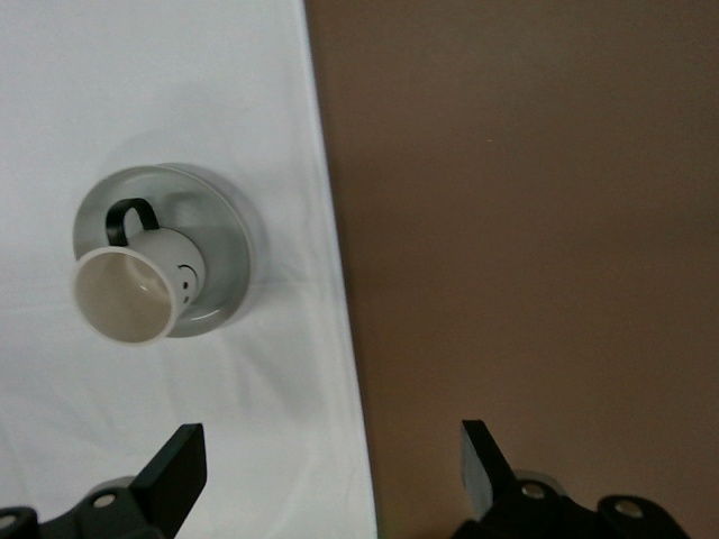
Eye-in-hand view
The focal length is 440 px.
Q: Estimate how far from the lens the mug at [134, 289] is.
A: 467 millimeters.
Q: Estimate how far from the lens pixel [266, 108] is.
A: 406 millimeters.
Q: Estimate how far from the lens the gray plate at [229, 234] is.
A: 442 millimeters.
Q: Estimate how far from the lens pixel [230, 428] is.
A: 536 millimeters.
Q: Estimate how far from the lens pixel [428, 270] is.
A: 453 millimeters.
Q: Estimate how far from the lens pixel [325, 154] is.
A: 418 millimeters.
